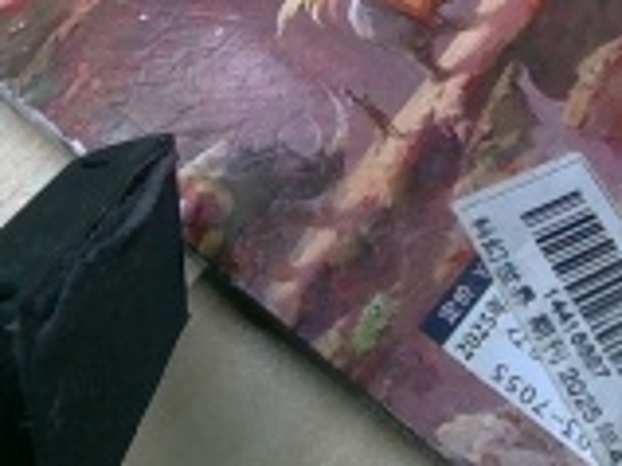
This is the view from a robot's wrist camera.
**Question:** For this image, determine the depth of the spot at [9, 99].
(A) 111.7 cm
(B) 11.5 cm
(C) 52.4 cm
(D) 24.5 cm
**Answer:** B

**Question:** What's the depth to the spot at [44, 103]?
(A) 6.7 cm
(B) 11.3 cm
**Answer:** B

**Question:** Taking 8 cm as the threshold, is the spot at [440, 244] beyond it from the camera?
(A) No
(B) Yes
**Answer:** B

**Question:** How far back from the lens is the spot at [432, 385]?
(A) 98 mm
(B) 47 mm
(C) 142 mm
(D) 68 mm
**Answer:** A

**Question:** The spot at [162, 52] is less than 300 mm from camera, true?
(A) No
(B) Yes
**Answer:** B

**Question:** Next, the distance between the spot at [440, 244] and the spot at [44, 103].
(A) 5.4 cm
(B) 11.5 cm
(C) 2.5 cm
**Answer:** A

